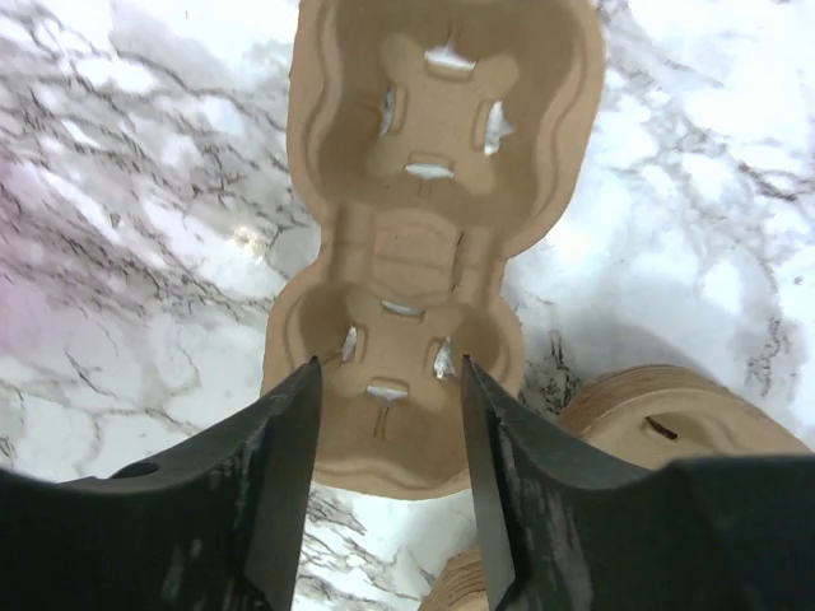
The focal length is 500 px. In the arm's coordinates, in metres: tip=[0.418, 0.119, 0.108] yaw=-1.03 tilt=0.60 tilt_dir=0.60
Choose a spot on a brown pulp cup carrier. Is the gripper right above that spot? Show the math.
Brown pulp cup carrier: pixel (405, 274)
Spot straight below the gripper: (405, 296)
Gap right in the picture ≈ 0.003 m
Gap up in the picture ≈ 0.020 m
Picture right, in the arm's axes = (cos(yaw), sin(yaw)) = (cos(-1.03), sin(-1.03)) = (0.515, -0.857)
Picture up, in the arm's axes = (-sin(yaw), cos(yaw)) = (0.857, 0.515)
Move = gap right · picture right + gap up · picture up = 0.003 · (0.515, -0.857) + 0.020 · (0.857, 0.515) = (0.019, 0.008) m
Target = tip + move = (0.418, 0.119) + (0.019, 0.008) = (0.437, 0.127) m
Length of the move = √(0.019² + 0.008²) = 0.021 m
Lined up (within 0.02 m)? 0.021 ≥ 0.02, so no
